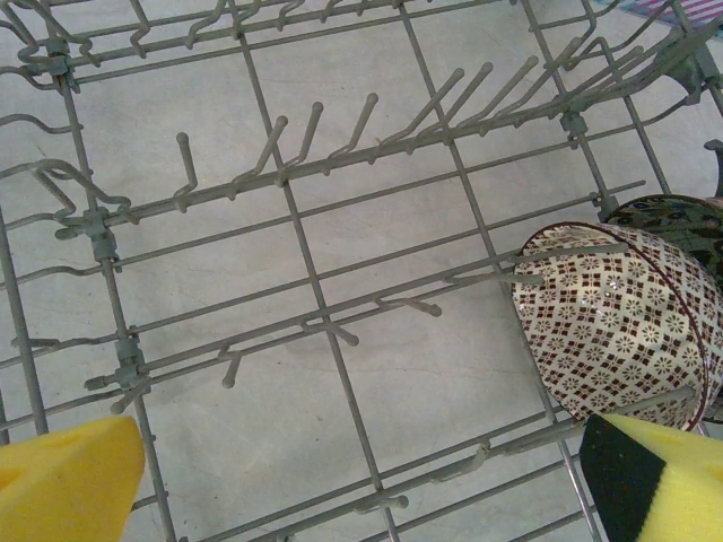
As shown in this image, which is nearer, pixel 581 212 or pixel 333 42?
pixel 581 212

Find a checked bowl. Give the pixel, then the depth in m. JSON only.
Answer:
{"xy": [610, 328], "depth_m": 0.270}

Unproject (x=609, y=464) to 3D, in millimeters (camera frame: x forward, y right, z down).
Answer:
(84, 49, 37)

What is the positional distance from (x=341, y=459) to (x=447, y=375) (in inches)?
3.37

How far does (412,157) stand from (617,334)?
0.577ft

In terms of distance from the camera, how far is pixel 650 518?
0.241ft

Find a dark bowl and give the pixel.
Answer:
(678, 216)

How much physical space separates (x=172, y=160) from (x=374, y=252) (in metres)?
0.150

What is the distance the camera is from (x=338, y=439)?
0.901ft

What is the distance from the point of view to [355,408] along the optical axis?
261 millimetres

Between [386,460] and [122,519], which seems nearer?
[122,519]

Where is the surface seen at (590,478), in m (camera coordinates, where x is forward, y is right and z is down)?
(0.091, 0.049, 0.043)

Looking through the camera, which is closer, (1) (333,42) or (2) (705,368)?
(2) (705,368)

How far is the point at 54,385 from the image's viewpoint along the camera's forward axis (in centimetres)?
26.2

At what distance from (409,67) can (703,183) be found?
0.809 feet

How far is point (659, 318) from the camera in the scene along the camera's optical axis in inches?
9.66

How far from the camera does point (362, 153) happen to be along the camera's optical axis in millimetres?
281

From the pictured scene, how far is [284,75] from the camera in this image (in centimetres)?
32.1

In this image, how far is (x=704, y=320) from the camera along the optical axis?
176 millimetres
